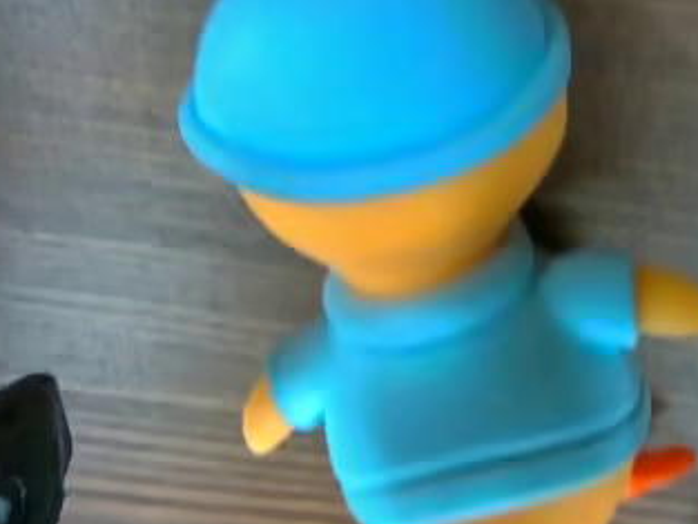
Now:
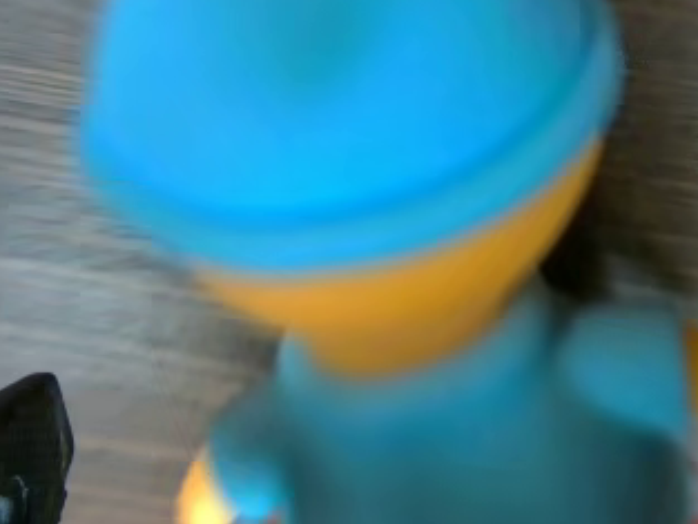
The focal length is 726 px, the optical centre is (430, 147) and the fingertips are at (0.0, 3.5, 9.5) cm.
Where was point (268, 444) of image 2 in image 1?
[315, 365]
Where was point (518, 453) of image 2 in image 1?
[507, 363]
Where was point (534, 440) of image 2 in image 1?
[519, 353]
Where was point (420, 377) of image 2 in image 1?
[432, 305]
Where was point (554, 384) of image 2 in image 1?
[535, 312]
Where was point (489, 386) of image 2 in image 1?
[485, 312]
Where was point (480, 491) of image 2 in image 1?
[479, 392]
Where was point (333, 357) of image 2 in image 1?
[367, 288]
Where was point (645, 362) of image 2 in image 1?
[604, 290]
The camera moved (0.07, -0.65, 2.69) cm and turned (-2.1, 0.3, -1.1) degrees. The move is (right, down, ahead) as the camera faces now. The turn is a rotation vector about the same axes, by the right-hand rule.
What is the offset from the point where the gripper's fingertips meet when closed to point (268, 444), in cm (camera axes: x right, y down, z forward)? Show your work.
Match in image 1: (315, 365)
Lens distortion: small
With the camera's turn undone = (315, 365) rotated by (2.1, -0.3, 1.1) degrees = (308, 334)
Parallax in y = 334 - 444 = -110 px
Pixels from centre = 334 - 147 = 187 px
Depth = (focal length × move down - pixels from centre × move ahead) / parallax = (726 × (-0.65) - 187 × 2.69) / (-110) = (-471.9 - 503.03) / (-110) = -974.93 / (-110) = 8.9 cm
Right of the camera = (x - centre x) × depth / focal length = (268 - 430) × 8.9 / 726 = -2.0 cm
Down from the camera = (y - centre y) × depth / focal length = (444 - 147) × 8.9 / 726 = 3.6 cm
From the fingertips = (right, down, depth) - fingertips = (-2.0, 3.6, 8.9) - (0.0, 3.5, 9.5) = (-2.0, 0.1, -0.6) cm
Between the fingers? yes
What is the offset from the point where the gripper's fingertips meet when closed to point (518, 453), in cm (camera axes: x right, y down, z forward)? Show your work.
Match in image 1: (507, 363)
Lens distortion: small
With the camera's turn undone = (507, 363) rotated by (2.1, -0.3, 1.1) degrees = (499, 336)
Parallax in y = 336 - 453 = -117 px
Pixels from centre = 336 - 147 = 189 px
Depth = (focal length × move down - pixels from centre × move ahead) / parallax = (726 × (-0.65) - 189 × 2.69) / (-117) = (-471.9 - 508.41) / (-117) = -980.31 / (-117) = 8.4 cm
Right of the camera = (x - centre x) × depth / focal length = (518 - 430) × 8.4 / 726 = 1.0 cm
Down from the camera = (y - centre y) × depth / focal length = (453 - 147) × 8.4 / 726 = 3.5 cm
From the fingertips = (right, down, depth) - fingertips = (1.0, 3.5, 8.4) - (0.0, 3.5, 9.5) = (1.0, 0.0, -1.1) cm
Between the fingers? yes
